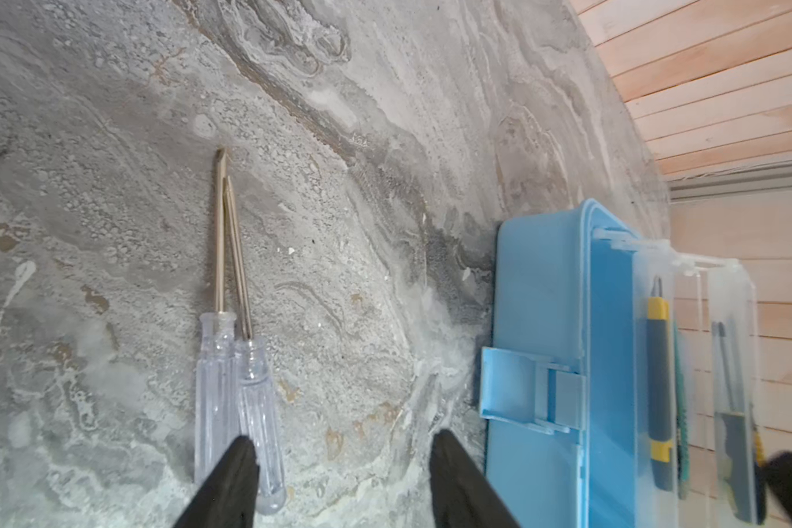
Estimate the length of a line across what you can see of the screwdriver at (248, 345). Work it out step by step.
Physical span ≈ 15.2 cm
Edge pixels: (226, 177), (270, 513)
Span in the image = √((270 - 226)² + (513 - 177)²) = 339 px
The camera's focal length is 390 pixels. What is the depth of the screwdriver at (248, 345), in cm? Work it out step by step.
Depth = focal length × physical span / span in the image = 390 × 15.2 / 339 = 17.5 cm
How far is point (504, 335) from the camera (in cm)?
30.7
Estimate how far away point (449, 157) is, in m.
0.299
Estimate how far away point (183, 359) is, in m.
0.168
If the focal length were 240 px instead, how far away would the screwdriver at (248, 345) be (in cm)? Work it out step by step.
Depth = focal length × physical span / span in the image = 240 × 15.2 / 339 = 10.8 cm
